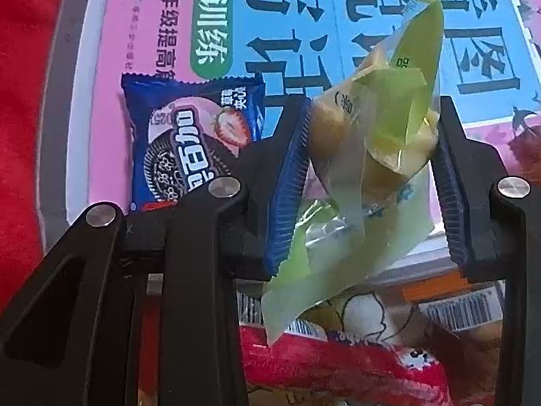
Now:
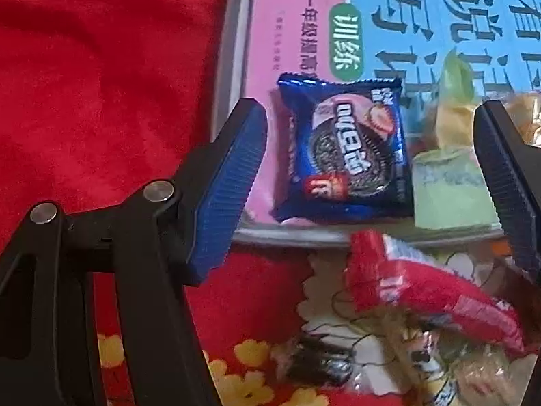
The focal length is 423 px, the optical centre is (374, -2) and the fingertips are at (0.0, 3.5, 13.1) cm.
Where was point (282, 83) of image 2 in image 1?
[126, 86]
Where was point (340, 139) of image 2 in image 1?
[182, 156]
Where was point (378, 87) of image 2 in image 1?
[230, 87]
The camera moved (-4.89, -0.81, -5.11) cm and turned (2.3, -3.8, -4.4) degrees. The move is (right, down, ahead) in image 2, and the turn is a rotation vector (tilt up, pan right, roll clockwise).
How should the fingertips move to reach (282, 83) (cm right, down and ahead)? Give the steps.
Same point in image 1: (126, 86)
Lens distortion: too large to triangulate
Depth by eye ≈ 20.8 cm
Right of the camera = (x − centre x) × depth ÷ focal length = (282 − 374) × 20.8 ÷ 423 = -4.5 cm
Down from the camera = (y − centre y) × depth ÷ focal length = (83 − (-2)) × 20.8 ÷ 423 = 4.2 cm
Offset = (right, down, depth) − fingertips = (-4.5, 4.2, 20.8) − (0.0, 3.5, 13.1) = (-4.5, 0.7, 7.7) cm
Between the fingers? no
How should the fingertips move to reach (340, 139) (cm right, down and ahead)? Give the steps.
Same point in image 1: (182, 156)
Lens distortion: too large to triangulate
Depth by eye ≈ 18.8 cm
Right of the camera ≈ -1.6 cm
Down from the camera ≈ 6.5 cm
Offset = (right, down, depth) − fingertips = (-1.6, 6.5, 18.8) − (0.0, 3.5, 13.1) = (-1.6, 3.0, 5.7) cm
Between the fingers? no
